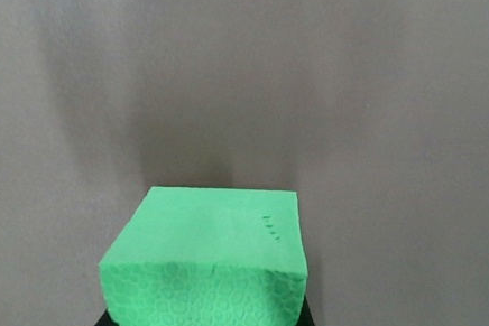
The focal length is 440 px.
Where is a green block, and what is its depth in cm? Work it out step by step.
Pixel: (203, 275)
Edge pixels: (105, 300), (302, 300)
Size in the image = 302 - 105 = 197 px
True size: about 5.6 cm
Distance from the camera = focal length * true size / size in the image = 440 * 5.6 / 197 = 12.5 cm
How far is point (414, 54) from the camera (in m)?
0.185
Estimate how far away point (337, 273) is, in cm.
20.6
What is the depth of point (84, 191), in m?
0.183
